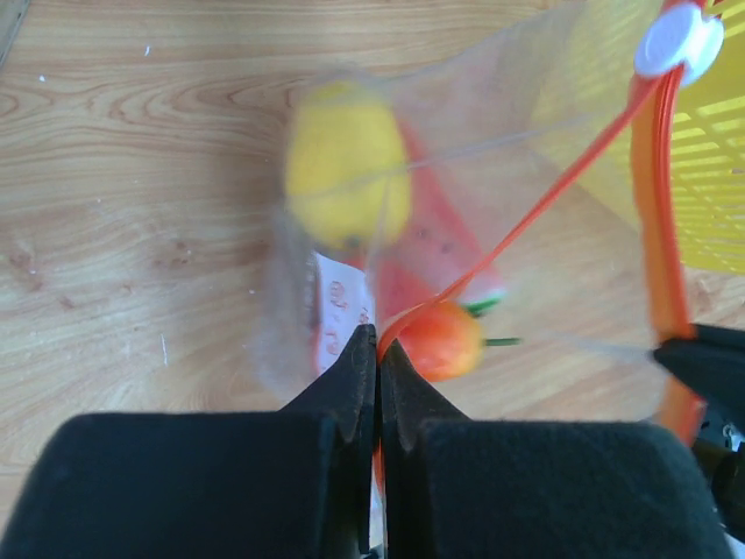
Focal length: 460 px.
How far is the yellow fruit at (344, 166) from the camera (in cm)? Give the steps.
Real span ~ 12.5 cm
Endpoints: (335, 82), (354, 245)
Apparent span = sqrt((354 - 335)**2 + (245 - 82)**2) = 164 px
Depth = focal length * real span / apparent span = 460 * 12.5 / 164 = 35.1 cm
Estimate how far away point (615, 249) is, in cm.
46.2
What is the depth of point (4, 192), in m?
0.272
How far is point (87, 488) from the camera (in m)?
0.031
